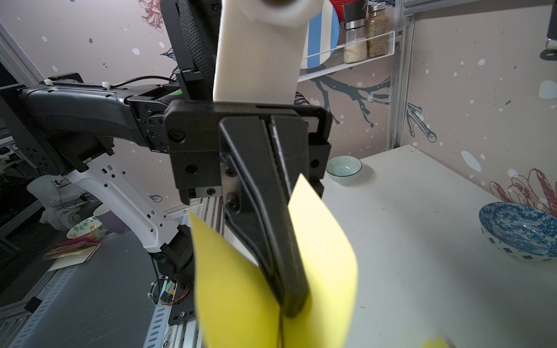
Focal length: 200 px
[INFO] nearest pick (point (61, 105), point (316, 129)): point (316, 129)
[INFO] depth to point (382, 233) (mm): 479
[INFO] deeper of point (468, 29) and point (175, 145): point (468, 29)
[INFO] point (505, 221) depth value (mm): 409
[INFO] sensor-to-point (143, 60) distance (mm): 538
